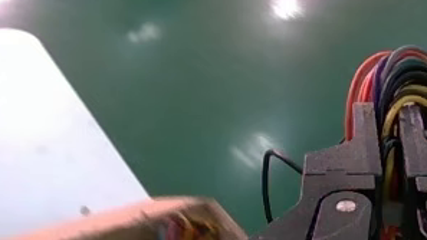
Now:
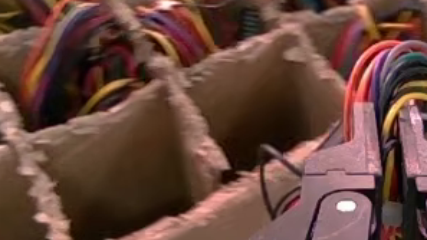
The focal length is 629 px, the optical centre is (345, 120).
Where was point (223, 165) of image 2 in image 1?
out of view
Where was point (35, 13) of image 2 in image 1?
out of view
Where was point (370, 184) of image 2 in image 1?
on the gripper
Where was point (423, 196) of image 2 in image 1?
on the gripper
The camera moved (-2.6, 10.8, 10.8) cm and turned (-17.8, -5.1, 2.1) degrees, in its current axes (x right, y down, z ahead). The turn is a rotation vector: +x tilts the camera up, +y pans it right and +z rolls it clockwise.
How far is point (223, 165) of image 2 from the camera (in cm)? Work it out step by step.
Same point in image 1: out of view, so can't triangulate
Depth by eye ≈ 34.9 cm
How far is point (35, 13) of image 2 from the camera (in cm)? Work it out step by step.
Same point in image 1: out of view, so can't triangulate
Depth by eye ≈ 39.2 cm
